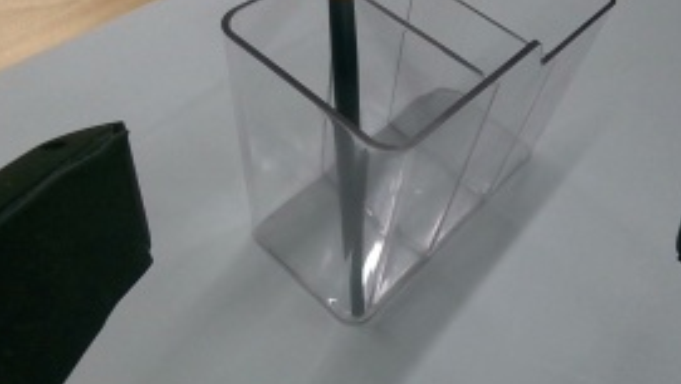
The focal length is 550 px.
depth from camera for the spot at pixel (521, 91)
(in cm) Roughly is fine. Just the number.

16

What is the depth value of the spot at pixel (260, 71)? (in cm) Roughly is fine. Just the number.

13

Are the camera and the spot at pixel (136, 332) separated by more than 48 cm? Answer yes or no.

no

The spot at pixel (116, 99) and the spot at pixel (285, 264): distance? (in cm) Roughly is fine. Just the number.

12

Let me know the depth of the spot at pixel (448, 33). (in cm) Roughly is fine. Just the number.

20

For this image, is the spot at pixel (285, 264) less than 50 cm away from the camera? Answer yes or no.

yes

